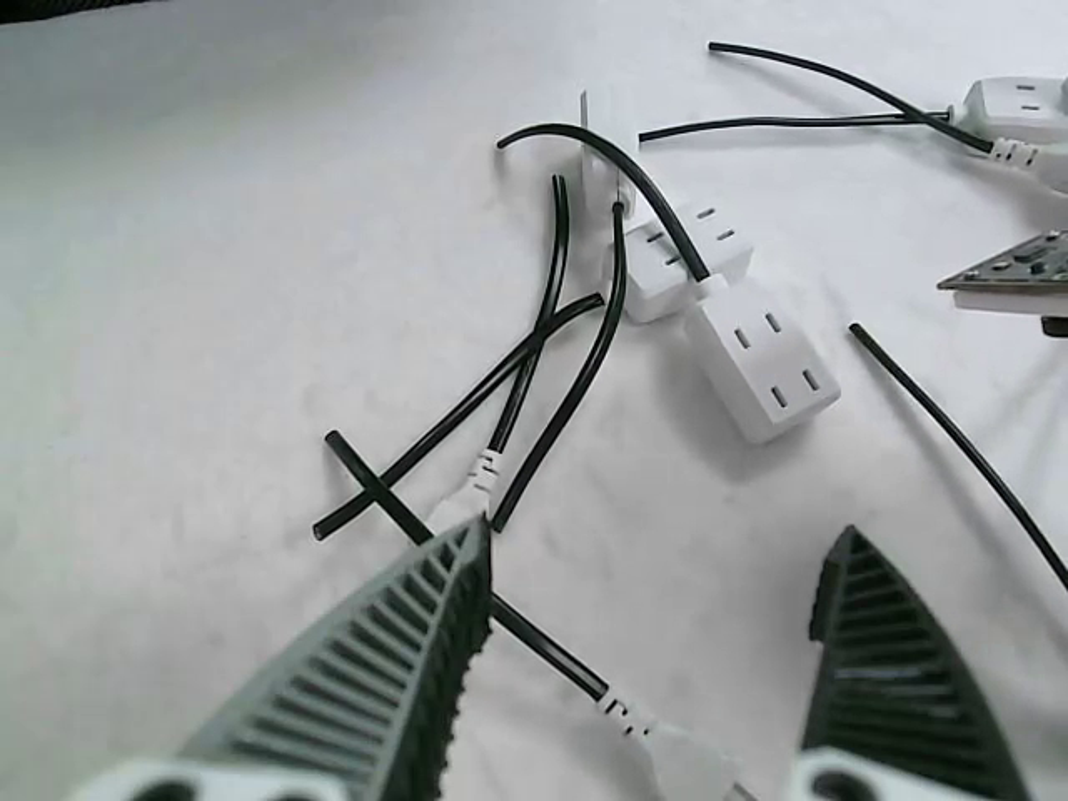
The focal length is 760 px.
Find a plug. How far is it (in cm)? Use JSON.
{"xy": [773, 382], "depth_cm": 21.8}
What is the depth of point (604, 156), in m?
0.25
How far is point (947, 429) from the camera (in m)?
0.22
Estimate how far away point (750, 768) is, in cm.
18.8
